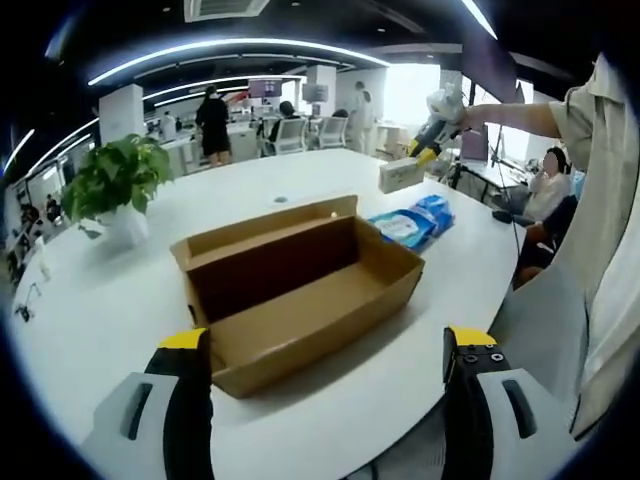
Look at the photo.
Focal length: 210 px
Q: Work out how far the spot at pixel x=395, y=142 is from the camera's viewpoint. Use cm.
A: 441.8 cm
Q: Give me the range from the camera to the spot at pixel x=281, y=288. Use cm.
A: 33.1 cm
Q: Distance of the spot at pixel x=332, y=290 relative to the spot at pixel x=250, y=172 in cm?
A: 72.1 cm
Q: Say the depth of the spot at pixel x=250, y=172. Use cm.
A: 84.9 cm
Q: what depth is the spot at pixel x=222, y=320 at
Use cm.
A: 27.1 cm
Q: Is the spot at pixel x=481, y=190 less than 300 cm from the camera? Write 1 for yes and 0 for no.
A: 1
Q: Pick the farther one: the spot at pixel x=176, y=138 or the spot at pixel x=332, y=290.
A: The spot at pixel x=176, y=138
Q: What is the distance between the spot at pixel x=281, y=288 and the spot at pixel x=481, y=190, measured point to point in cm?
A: 215.8 cm
